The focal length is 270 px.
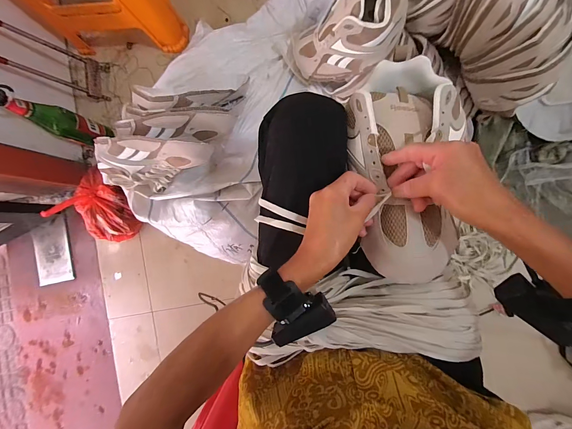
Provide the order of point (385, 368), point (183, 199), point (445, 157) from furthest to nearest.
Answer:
point (183, 199) > point (385, 368) > point (445, 157)

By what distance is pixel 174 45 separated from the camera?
0.757 meters

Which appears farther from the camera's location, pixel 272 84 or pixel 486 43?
pixel 272 84

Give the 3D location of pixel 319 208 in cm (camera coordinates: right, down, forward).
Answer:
(3.5, -0.6, 28.1)

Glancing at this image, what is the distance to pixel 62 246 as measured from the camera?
2.588 ft

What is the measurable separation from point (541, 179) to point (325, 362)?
60.2 centimetres

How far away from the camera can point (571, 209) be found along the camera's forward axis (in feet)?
1.782

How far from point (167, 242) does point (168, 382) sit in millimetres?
574

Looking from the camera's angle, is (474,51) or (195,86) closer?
(474,51)

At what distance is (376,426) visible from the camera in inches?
10.05

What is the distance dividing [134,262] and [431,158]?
0.795 metres

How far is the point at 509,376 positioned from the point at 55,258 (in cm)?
121.1

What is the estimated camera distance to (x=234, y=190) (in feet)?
2.097

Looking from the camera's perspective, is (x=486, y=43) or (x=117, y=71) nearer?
(x=486, y=43)

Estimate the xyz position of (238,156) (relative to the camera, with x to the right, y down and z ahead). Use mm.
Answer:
(-116, -140, 658)

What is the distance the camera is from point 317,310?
0.928ft

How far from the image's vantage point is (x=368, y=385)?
0.298 m

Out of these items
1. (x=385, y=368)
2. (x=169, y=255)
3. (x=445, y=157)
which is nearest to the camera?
(x=445, y=157)

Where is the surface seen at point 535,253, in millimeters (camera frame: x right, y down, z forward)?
(202, 32, 221)

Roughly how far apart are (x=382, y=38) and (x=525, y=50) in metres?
0.221

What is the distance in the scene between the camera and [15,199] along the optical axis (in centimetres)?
80.7

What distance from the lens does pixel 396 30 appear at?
19.54 inches

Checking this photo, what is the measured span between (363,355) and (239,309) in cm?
16.6
